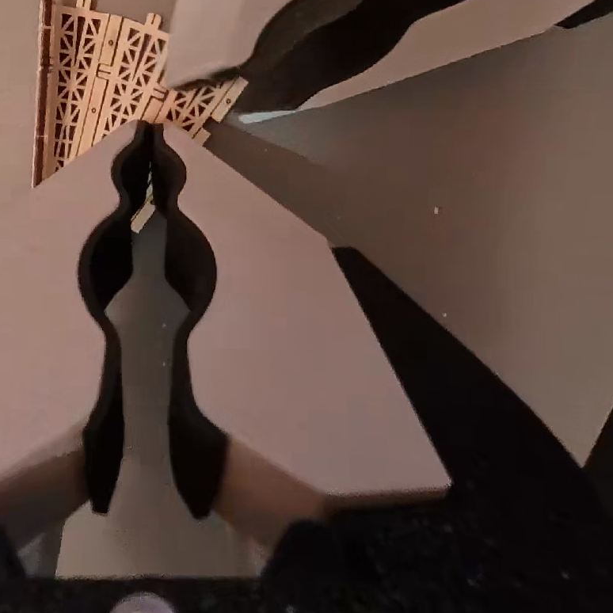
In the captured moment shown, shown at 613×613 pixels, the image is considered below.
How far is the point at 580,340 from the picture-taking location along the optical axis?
19.3 cm

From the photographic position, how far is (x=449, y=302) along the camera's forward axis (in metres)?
0.181

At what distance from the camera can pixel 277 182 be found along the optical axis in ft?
0.528

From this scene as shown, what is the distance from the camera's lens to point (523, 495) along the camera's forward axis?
76 millimetres

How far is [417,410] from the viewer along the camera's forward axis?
0.081 meters

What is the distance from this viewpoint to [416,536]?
0.070 metres

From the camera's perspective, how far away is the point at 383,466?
7.4 cm
